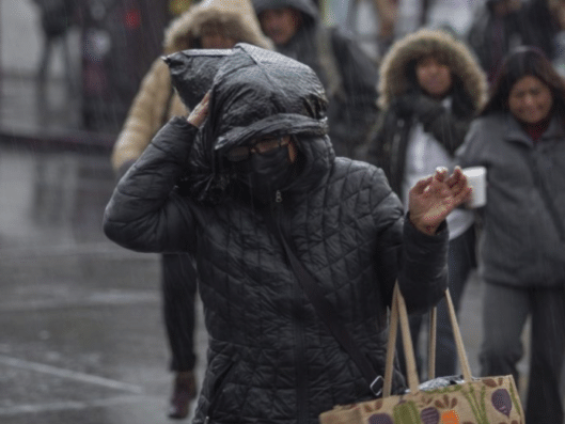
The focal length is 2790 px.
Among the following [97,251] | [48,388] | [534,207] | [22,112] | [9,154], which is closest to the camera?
[534,207]

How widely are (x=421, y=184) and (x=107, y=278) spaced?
42.0 feet

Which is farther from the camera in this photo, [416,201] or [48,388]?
[48,388]

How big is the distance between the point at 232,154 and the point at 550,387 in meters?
4.54

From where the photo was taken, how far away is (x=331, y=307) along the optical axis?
6.85 metres

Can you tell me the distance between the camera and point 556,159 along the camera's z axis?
11081 mm

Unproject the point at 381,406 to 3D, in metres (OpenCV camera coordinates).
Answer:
(0.23, 0.44, 6.36)

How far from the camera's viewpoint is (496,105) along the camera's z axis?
1139cm

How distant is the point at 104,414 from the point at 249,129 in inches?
242

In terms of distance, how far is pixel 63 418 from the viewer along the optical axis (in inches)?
491

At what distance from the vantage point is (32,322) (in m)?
16.3

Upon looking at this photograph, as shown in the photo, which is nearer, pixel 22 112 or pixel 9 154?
pixel 9 154

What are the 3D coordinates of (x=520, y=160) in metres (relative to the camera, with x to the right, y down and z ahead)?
(0.95, -0.20, 11.10)

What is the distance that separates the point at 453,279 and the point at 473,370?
2.33 m

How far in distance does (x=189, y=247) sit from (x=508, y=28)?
71.5 feet

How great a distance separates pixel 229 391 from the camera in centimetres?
695

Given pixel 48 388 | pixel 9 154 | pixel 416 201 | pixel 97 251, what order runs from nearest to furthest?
pixel 416 201
pixel 48 388
pixel 97 251
pixel 9 154

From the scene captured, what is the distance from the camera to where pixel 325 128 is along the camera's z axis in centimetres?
677

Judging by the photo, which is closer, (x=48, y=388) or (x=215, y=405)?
(x=215, y=405)

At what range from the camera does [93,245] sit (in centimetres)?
2165

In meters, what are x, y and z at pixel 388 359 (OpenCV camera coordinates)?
(0.26, 0.36, 6.77)

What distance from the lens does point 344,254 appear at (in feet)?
22.8

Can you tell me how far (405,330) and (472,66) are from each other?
6.02 m
